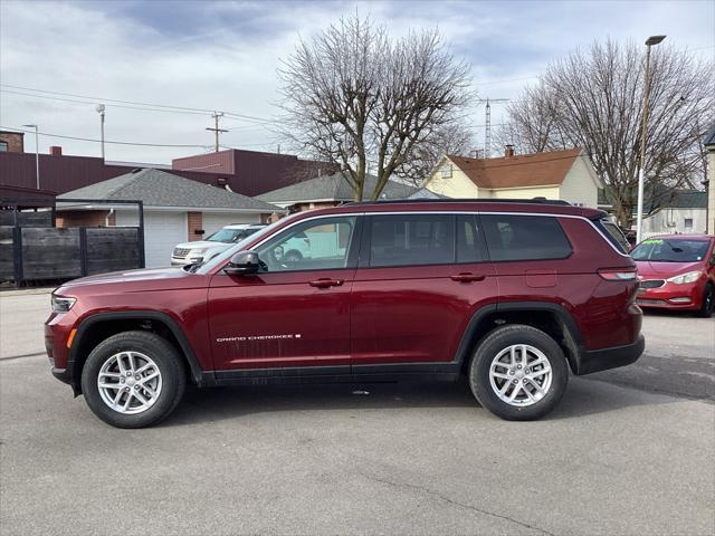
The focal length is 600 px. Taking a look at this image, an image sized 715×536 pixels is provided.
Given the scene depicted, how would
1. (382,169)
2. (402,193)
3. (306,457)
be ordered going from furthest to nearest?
1. (402,193)
2. (382,169)
3. (306,457)

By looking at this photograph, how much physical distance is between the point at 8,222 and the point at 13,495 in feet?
56.7

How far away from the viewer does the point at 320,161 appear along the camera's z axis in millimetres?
25281

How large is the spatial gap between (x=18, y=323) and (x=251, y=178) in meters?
30.8

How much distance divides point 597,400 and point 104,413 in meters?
4.39

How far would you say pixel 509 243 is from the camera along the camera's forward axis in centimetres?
513

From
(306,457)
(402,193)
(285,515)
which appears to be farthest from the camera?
(402,193)

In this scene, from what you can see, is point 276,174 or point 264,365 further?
point 276,174

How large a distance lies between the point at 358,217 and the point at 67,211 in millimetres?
24260

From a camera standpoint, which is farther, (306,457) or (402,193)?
(402,193)

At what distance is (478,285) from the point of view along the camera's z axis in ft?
16.3

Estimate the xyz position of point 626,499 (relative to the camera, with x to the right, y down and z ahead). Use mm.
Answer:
(1635, 1410, 3660)

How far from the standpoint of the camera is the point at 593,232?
5.21 metres

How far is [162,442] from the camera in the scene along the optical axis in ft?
15.1

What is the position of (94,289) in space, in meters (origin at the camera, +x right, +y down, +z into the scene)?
(-2.14, 0.18, 4.89)

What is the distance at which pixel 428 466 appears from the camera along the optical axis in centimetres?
414

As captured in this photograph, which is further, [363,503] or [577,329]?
[577,329]

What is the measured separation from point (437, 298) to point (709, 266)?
8.49 meters

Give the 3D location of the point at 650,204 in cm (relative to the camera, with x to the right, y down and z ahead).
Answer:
(1910, -411, 3919)

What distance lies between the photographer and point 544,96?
37.1 meters

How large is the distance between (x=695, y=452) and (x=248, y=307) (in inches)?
139

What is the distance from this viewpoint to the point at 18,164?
35938 millimetres

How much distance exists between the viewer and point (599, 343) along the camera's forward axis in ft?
16.7
